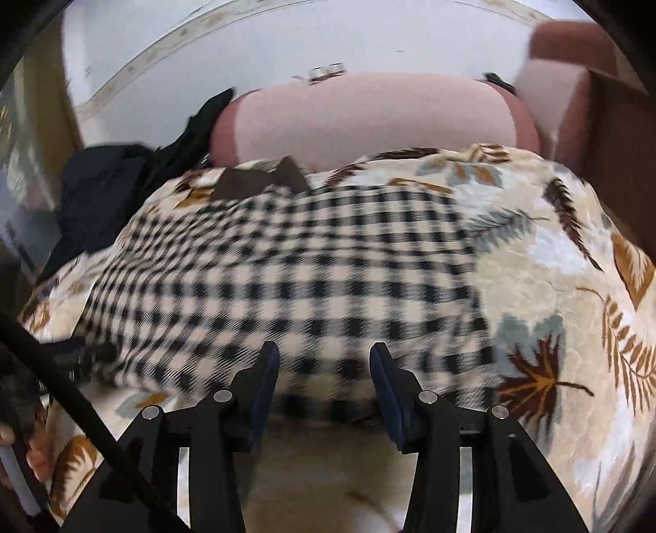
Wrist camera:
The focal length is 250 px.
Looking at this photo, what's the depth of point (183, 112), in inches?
approximately 24.3 in
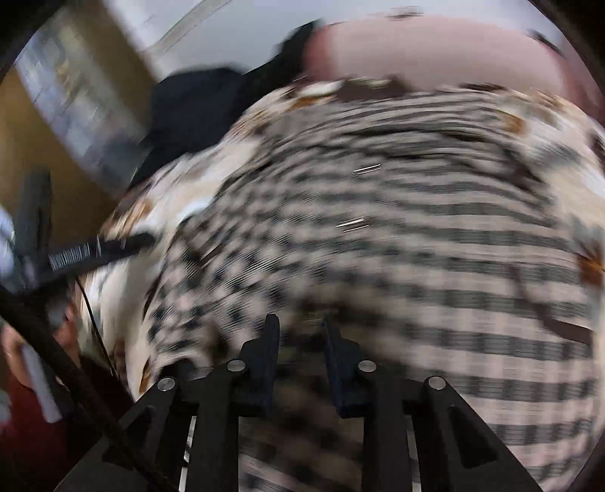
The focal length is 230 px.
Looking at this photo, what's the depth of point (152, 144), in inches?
approximately 23.6 in
